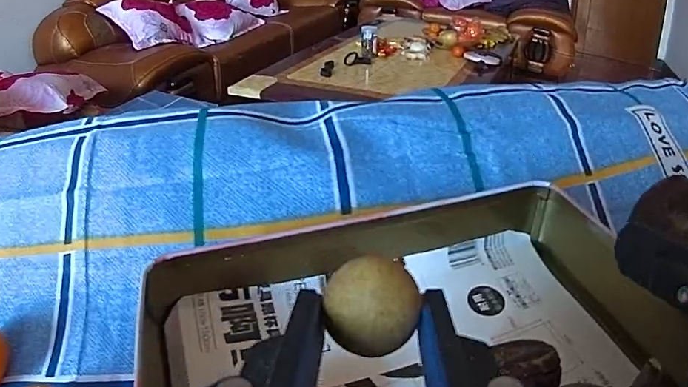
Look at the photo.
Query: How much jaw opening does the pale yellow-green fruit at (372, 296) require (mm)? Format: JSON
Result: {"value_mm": 24}
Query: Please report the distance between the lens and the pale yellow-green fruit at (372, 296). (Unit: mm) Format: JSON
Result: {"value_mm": 107}
